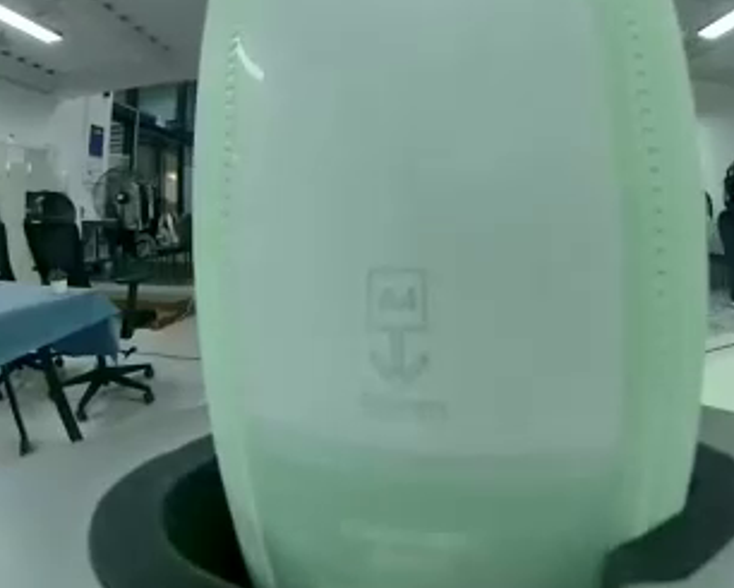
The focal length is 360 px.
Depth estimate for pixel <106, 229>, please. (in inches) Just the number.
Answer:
185.6
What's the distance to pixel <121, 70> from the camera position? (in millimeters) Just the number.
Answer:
3264
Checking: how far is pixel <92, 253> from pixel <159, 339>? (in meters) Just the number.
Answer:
2.707
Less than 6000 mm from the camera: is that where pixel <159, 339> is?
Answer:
Yes.
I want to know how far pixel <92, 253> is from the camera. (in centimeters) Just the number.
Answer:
451.9
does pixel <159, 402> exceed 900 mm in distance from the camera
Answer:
Yes.
